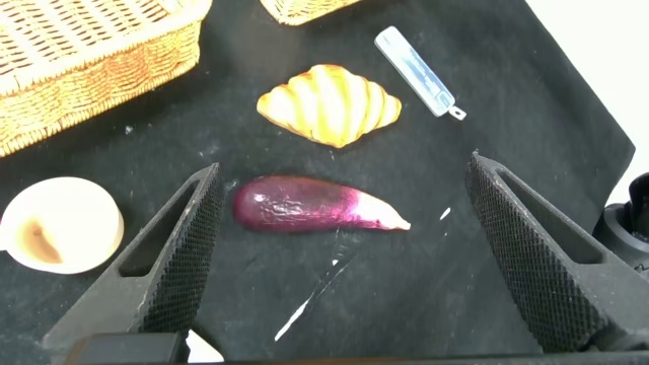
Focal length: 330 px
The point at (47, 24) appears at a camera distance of 246 millimeters.
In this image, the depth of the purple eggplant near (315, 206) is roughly 264 millimeters.
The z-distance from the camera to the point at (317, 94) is 293 millimeters.
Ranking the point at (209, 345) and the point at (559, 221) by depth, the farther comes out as the point at (209, 345).
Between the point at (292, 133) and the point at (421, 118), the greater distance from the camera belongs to the point at (421, 118).
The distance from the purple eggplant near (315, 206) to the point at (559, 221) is 186 millimeters.
